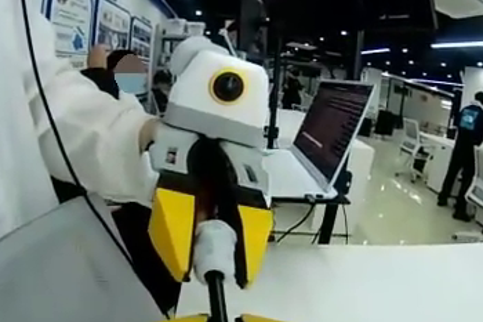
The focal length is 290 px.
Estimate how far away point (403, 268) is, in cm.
57.7
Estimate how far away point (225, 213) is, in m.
0.17
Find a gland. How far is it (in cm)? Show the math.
Pixel: (213, 249)
Edge pixels: (194, 251), (234, 252)
Size in pixels = √((234 - 194)² + (252 - 251)²) = 40 px
Real size ≈ 1.8 cm
Distance from the camera = focal length · real size / size in pixels = 290 · 1.8 / 40 = 13.1 cm
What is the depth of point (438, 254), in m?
0.63
